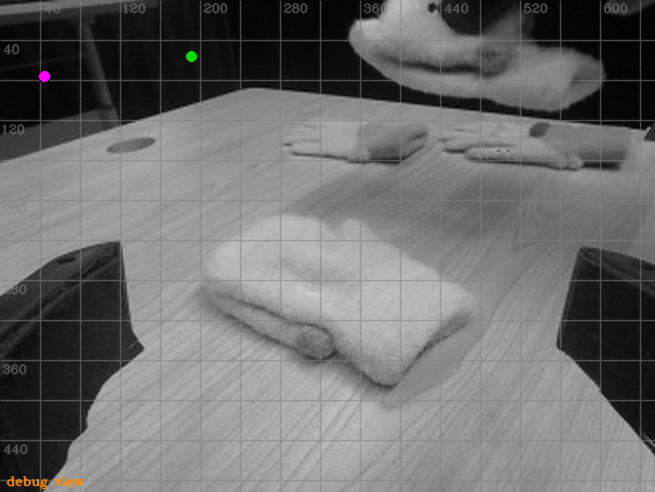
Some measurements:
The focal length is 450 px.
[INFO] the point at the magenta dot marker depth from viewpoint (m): 1.488
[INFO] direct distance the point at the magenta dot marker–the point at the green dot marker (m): 0.518
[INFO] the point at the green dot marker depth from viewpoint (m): 1.663
